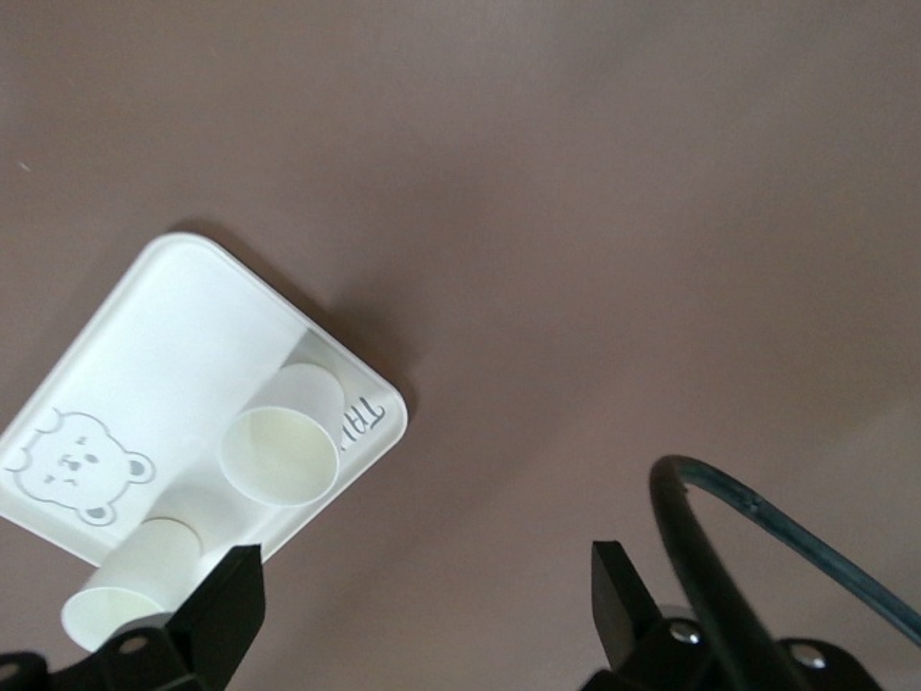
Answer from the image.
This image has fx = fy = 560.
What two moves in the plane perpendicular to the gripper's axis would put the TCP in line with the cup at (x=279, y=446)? Left by 11.3 centimetres and down by 3.3 centimetres.
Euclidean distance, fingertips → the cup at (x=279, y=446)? 24.6 centimetres.
